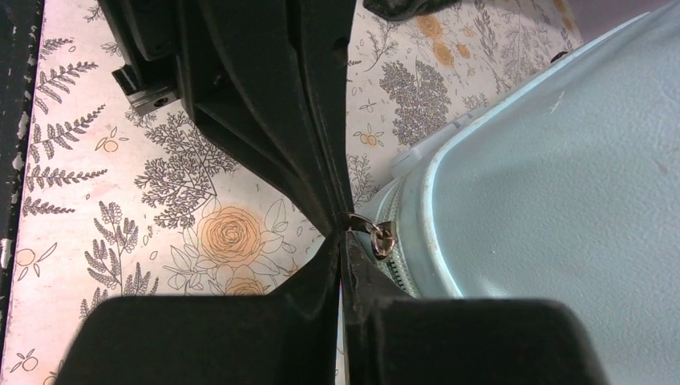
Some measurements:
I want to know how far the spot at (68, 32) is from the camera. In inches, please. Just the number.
8.5

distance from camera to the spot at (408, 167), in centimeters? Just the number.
19.7

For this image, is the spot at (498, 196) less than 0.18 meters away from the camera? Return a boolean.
true

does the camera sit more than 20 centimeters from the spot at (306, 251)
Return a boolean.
true

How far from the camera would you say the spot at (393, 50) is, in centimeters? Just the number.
35.3

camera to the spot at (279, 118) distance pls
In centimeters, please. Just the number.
10.8

